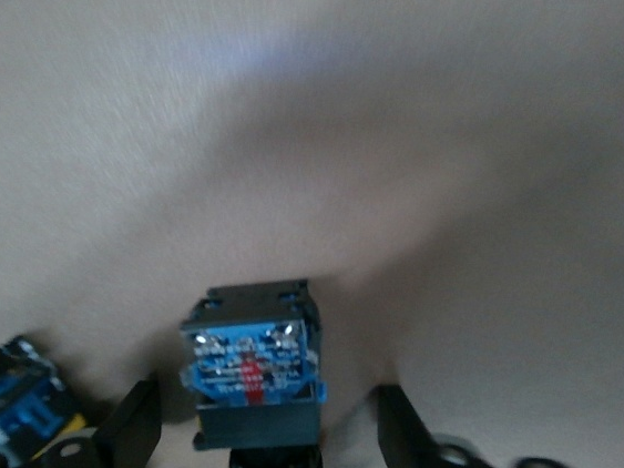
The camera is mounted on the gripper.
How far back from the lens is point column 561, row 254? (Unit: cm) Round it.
around 13 cm
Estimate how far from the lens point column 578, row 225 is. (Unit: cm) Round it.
around 13 cm
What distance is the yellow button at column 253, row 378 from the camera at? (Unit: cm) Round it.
around 11 cm
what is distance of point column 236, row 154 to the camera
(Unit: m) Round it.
around 0.13 m
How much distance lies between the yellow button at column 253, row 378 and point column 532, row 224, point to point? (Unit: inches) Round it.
around 4 in
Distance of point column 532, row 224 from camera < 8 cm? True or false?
false
